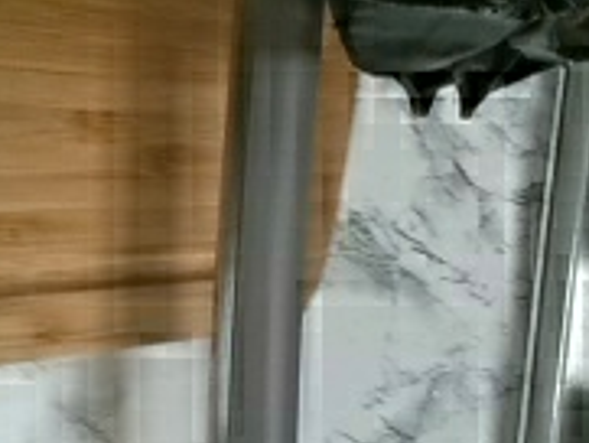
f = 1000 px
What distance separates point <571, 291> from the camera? 34.1cm
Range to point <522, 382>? 35.2cm
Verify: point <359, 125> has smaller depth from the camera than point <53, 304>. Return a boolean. false
